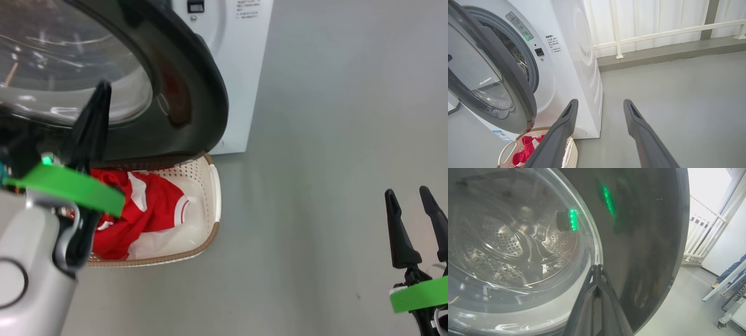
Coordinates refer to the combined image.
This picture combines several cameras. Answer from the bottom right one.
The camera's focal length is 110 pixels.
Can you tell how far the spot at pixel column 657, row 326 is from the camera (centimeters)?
71.4 cm.
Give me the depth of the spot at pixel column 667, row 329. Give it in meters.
0.717 m.
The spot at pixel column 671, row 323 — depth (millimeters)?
773 mm.
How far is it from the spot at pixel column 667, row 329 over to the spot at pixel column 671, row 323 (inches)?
3.3 in.
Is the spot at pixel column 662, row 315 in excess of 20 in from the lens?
Yes.
